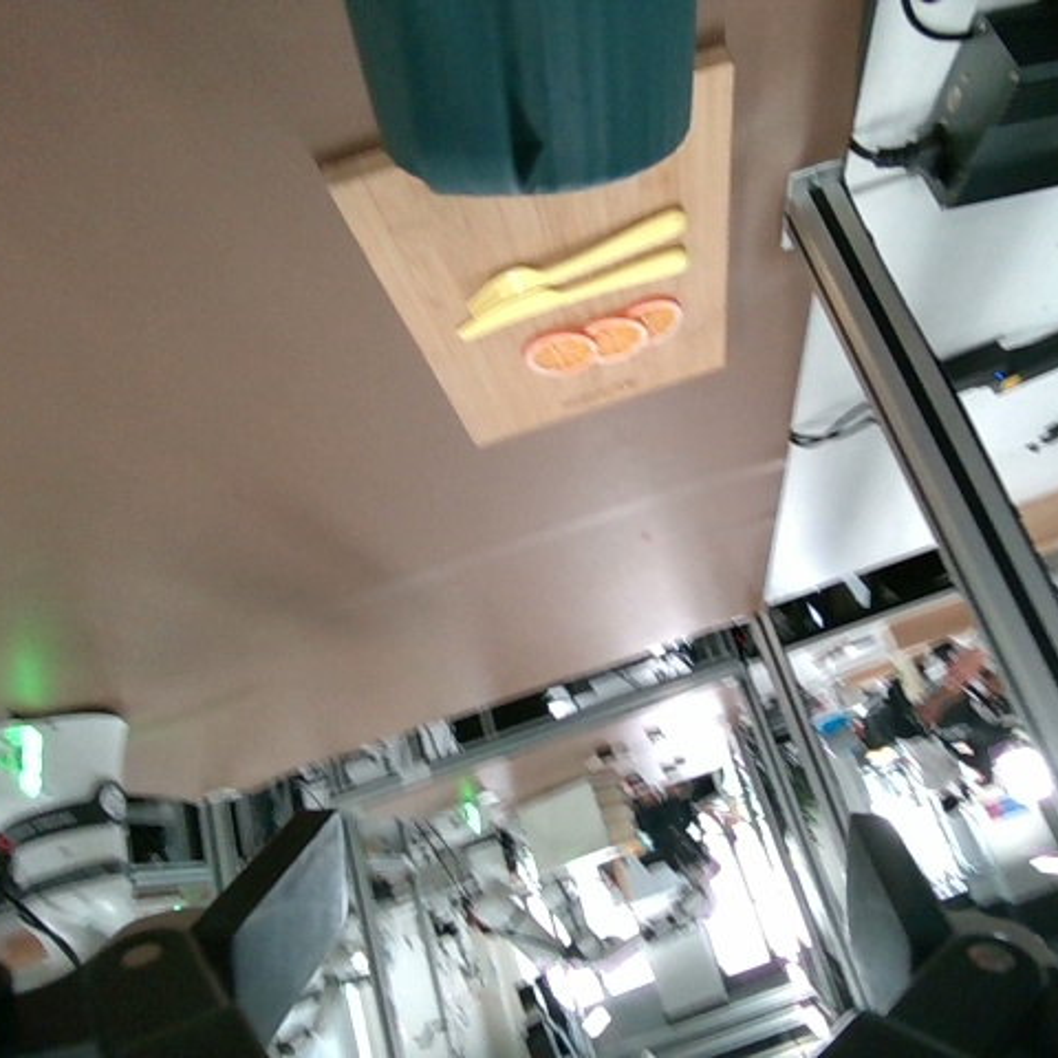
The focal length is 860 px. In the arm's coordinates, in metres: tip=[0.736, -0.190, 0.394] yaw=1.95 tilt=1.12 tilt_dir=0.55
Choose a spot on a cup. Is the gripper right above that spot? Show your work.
Cup: pixel (521, 91)
Where the gripper would land: above the image
Gap right in the image ≈ 0.034 m
Gap up in the image ≈ 0.055 m, ignoring height (the point only appears below the landing spot because of the viewpoint)
Image right, in the arm's axes = (cos(yaw), sin(yaw)) = (cos(1.95), sin(1.95)) = (-0.370, 0.929)
Image up, in the arm's axes = (-sin(yaw), cos(yaw)) = (-0.929, -0.370)
Move = gap right × image right + gap up × image up = 0.034 × (-0.370, 0.929) + 0.055 × (-0.929, -0.370) = (-0.064, 0.011) m
New position = tip + move = (0.736, -0.190) + (-0.064, 0.011) = (0.672, -0.179) m
Length of the move = √((-0.064)² + 0.011²) = 0.065 m
Lined up (within 0.02 m)? 0.065 ≥ 0.02, so no
